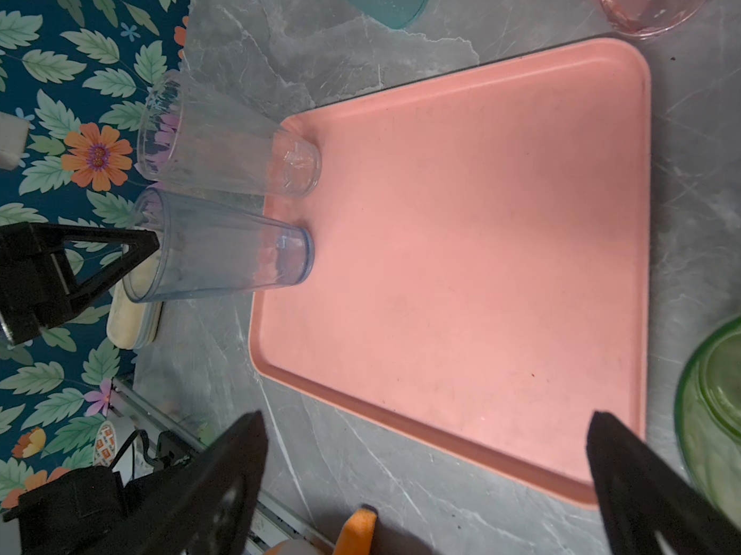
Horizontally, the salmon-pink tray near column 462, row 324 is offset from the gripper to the right.
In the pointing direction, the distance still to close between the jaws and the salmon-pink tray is one hundred fifty-two millimetres.
